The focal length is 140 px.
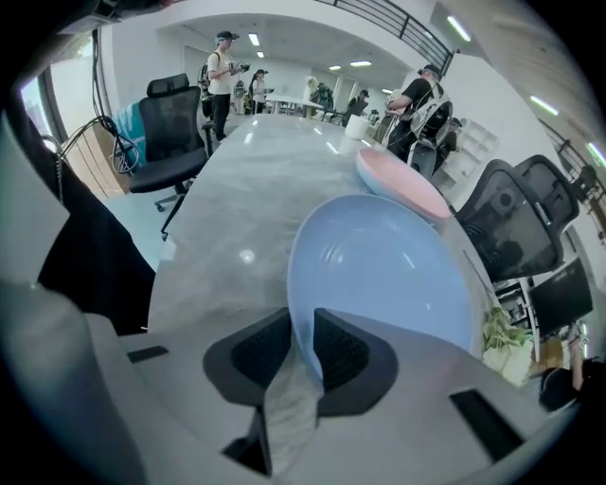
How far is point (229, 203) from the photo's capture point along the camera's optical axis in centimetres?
17.8

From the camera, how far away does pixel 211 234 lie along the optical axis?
0.15m

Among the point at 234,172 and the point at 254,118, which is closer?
the point at 234,172

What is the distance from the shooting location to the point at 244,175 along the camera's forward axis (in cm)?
22.0

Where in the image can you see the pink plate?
[402,188]

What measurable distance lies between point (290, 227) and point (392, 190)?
192 millimetres

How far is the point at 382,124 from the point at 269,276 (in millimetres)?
3904

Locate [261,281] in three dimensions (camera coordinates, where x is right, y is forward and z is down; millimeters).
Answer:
(-39, 129, 41)

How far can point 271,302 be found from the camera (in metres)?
0.12

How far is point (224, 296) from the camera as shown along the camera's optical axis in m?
0.11

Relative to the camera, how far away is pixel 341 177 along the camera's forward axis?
0.898 feet

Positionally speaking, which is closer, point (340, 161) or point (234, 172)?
point (234, 172)

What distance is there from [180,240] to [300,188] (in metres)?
0.18

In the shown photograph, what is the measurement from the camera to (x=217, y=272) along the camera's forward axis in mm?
125

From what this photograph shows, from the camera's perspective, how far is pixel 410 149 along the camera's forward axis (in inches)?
38.57

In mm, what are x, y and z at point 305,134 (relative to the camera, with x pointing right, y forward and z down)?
(9, 428, -361)

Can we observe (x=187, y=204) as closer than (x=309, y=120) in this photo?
Yes

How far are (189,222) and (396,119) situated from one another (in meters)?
3.76
